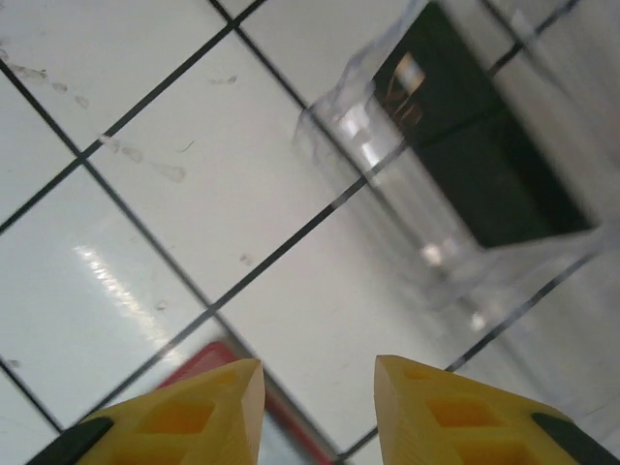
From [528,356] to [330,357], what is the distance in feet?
0.32

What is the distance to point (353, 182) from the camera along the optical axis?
0.614ft

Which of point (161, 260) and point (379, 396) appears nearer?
point (379, 396)

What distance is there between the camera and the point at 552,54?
18.4 cm

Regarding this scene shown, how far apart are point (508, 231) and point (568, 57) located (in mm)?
107

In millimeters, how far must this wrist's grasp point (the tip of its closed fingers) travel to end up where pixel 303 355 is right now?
100

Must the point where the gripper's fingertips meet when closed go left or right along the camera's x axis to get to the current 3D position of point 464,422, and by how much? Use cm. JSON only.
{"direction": "right", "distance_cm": 2.6}

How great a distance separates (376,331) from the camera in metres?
0.19

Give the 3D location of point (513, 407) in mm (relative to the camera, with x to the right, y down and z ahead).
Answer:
(35, 29, 64)

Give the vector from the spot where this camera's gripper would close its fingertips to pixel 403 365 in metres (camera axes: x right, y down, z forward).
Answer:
(0.018, -0.006, -0.010)

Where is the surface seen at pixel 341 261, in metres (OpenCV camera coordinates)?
(0.016, 0.012, 0.189)

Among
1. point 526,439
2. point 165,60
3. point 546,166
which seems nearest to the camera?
point 526,439

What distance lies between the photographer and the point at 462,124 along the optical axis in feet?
0.43

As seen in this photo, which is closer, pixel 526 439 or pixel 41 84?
pixel 526 439

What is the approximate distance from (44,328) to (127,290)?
1.86 inches

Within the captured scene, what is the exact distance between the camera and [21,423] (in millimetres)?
193

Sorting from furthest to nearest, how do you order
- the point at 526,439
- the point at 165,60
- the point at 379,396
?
the point at 165,60 → the point at 379,396 → the point at 526,439

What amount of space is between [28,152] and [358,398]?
206 mm

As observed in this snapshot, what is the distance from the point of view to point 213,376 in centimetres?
7.9

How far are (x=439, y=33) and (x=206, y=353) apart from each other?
165 millimetres

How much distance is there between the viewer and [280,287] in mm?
189

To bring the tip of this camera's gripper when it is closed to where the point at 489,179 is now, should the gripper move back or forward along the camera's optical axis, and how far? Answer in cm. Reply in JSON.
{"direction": "forward", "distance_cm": 4.2}

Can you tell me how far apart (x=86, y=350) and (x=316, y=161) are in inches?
5.88

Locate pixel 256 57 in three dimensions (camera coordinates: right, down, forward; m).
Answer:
(-0.026, -0.087, 0.186)

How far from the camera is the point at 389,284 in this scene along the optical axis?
0.19 meters

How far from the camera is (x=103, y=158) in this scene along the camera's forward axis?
18.9 cm

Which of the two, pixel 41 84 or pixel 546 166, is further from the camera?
pixel 41 84
